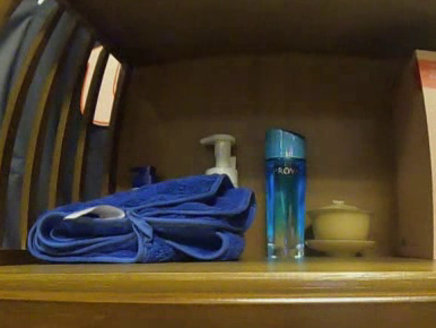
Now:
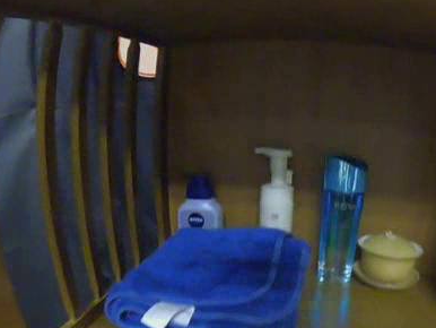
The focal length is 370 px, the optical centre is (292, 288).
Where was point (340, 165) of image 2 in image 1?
[279, 134]
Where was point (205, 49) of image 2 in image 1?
[160, 68]
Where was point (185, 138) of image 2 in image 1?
[137, 141]
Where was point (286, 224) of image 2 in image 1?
hidden
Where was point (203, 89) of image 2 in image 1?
[157, 100]
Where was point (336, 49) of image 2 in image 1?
[269, 61]
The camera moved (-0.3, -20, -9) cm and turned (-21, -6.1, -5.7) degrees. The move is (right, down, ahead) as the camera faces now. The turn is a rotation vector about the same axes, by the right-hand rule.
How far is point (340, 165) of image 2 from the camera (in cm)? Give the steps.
Match in image 1: (279, 134)
Lens distortion: too large to triangulate
Depth by eye ≈ 41.8 cm
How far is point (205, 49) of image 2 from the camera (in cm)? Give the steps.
Match in image 1: (160, 68)
Lens distortion: too large to triangulate
Depth by eye ≈ 40.8 cm
